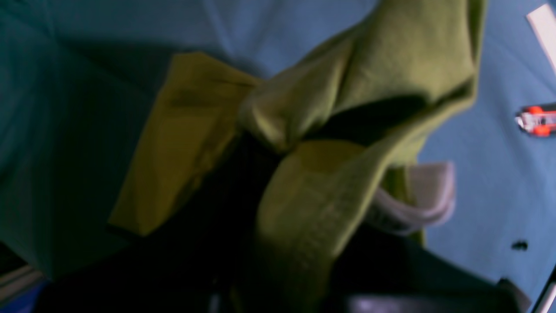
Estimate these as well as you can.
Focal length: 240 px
Prompt: Which is the closer of the two, the utility knife @ x=537, y=119 or the spot at x=57, y=134?
[A] the spot at x=57, y=134
[B] the utility knife @ x=537, y=119
Response: A

Prompt: distance from camera to the spot at x=61, y=245?
[A] 7 inches
[B] 11 inches
[C] 5 inches
[D] 3 inches
Response: A

Prompt: Is the distance from the camera to the spot at x=156, y=74 smaller than the distance from the camera to the spot at x=472, y=225?
[A] Yes
[B] No
Response: A

Prompt: Camera-to-spot at x=473, y=233 range?
[A] 9 inches
[B] 18 inches
Response: A

Prompt: Estimate the real-world distance between the spot at x=156, y=74 and the utility knife @ x=537, y=119.
[A] 10 inches
[B] 15 inches
[C] 7 inches
Response: B

Prompt: Next, the distance between the spot at x=472, y=225 and the spot at x=61, y=245.
[A] 7 inches
[B] 29 inches
[C] 57 inches
[D] 15 inches
Response: D

Prompt: The spot at x=483, y=163 is how far from the spot at x=57, y=134?
[A] 9 inches
[B] 5 inches
[C] 27 inches
[D] 16 inches
Response: D

Prompt: What's the camera's distance to the spot at x=492, y=169?
[A] 17 inches
[B] 10 inches
Response: B

